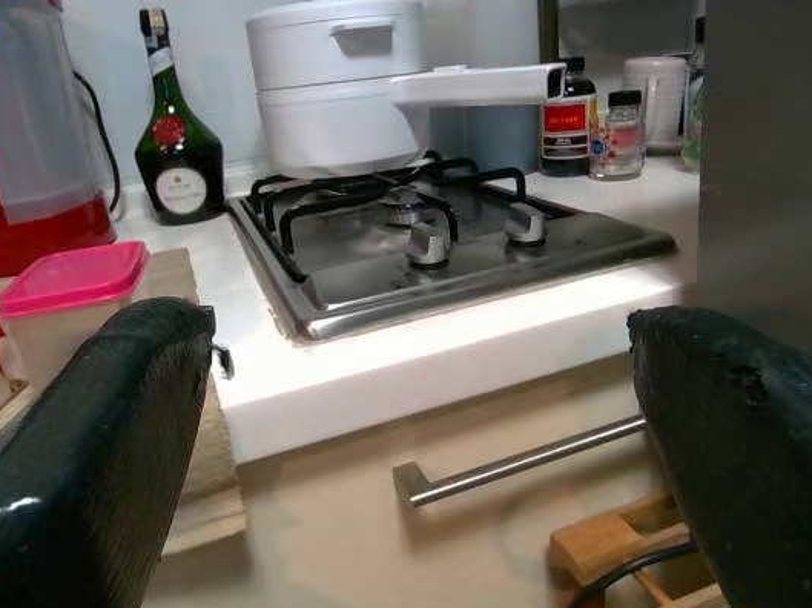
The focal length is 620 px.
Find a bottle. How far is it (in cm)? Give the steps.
Pixel: (570, 117)
Endpoints: (542, 116), (597, 116)
Span in the image = 597 − 542 = 55 px
Physical span ≈ 6.2 cm
Depth = focal length × physical span / span in the image = 620 × 6.2 / 55 = 69.9 cm
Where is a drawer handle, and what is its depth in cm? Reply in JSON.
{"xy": [413, 485], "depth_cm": 37.3}
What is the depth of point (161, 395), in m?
0.077
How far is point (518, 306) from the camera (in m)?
0.394
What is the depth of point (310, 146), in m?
0.625
